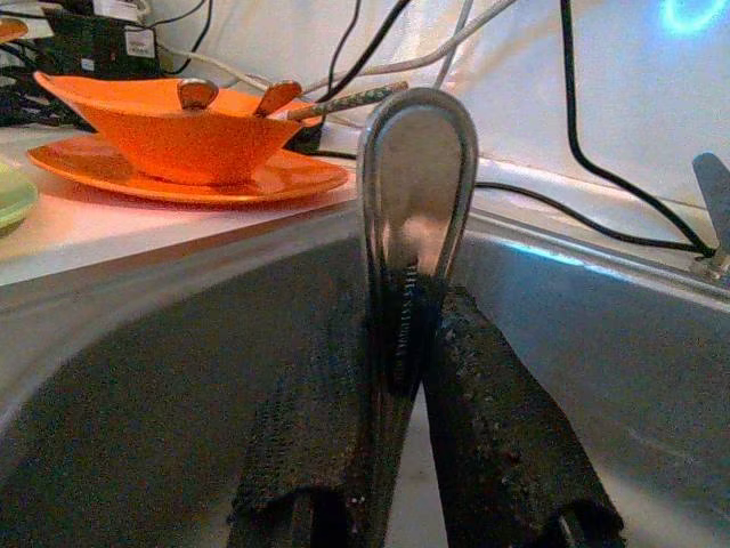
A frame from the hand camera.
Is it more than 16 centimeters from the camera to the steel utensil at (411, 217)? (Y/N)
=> N
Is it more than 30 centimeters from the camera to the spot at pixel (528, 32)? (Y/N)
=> Y
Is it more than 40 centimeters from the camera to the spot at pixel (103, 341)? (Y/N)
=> N
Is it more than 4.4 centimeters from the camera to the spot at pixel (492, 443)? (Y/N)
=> Y
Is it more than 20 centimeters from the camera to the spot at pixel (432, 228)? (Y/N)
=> N
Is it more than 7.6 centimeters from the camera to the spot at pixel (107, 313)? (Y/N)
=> Y
